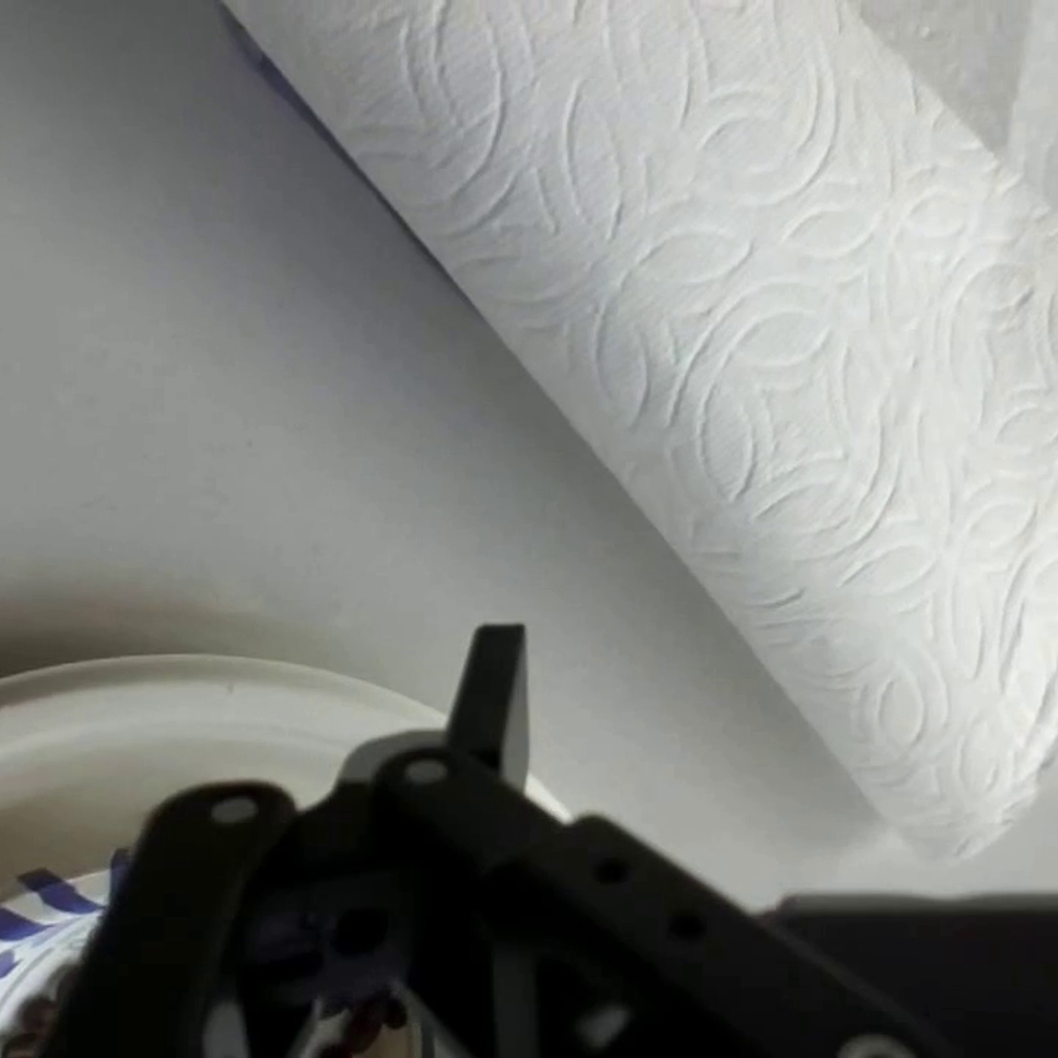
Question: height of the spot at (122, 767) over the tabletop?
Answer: Its height is 1.5cm.

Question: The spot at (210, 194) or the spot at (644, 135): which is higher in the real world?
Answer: The spot at (644, 135) is higher.

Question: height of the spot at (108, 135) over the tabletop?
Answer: It's 0.0cm up.

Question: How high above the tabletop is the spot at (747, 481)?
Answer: It's 4.4cm up.

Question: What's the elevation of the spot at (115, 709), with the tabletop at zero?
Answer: Its height is 1.9cm.

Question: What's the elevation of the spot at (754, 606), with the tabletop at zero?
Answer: It's 3.4cm up.

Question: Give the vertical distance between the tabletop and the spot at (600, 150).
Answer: Its height is 5.5cm.

